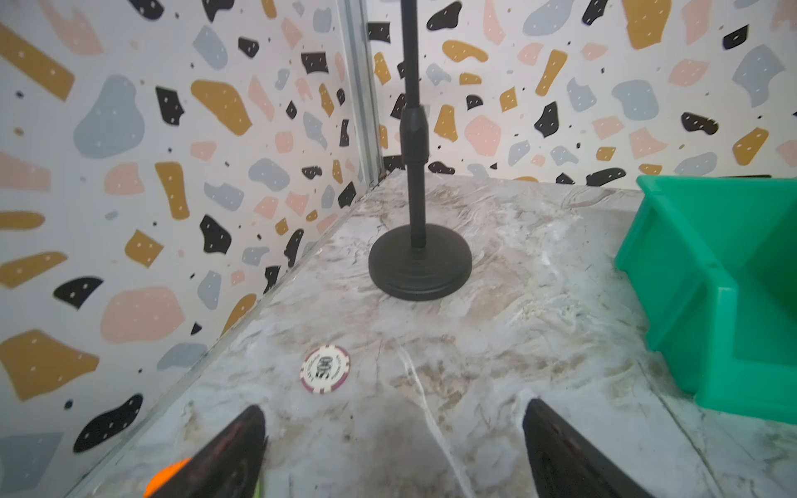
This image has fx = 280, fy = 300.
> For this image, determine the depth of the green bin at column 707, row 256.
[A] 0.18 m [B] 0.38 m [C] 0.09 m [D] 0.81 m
[A]
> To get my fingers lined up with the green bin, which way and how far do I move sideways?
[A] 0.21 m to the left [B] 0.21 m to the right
[B]
